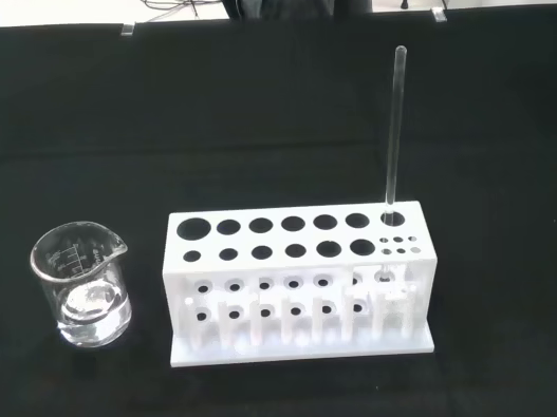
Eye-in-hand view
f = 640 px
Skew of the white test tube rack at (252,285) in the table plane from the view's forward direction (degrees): 88°
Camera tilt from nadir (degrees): 47°
